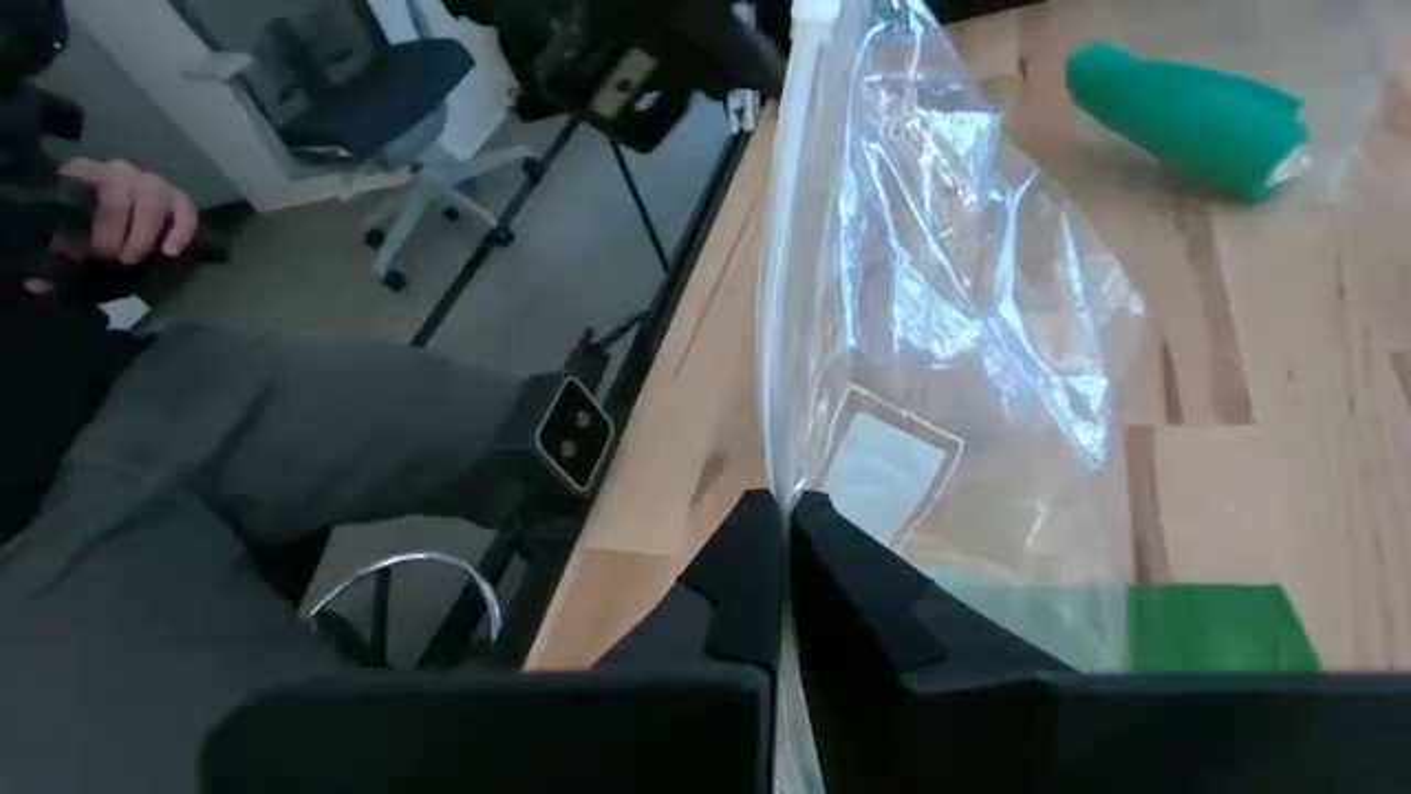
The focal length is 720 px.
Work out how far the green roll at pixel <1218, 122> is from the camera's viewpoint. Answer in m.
0.318
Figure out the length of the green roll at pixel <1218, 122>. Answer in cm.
10.8
